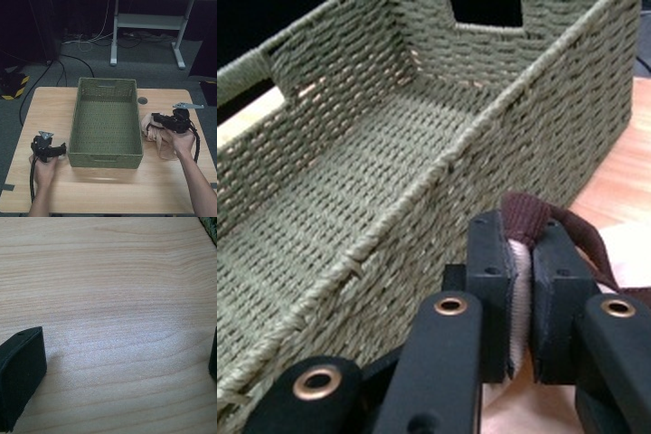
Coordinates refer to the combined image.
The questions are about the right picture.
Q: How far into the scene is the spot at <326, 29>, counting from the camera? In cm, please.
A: 36.3
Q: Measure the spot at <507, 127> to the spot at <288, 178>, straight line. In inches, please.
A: 10.6
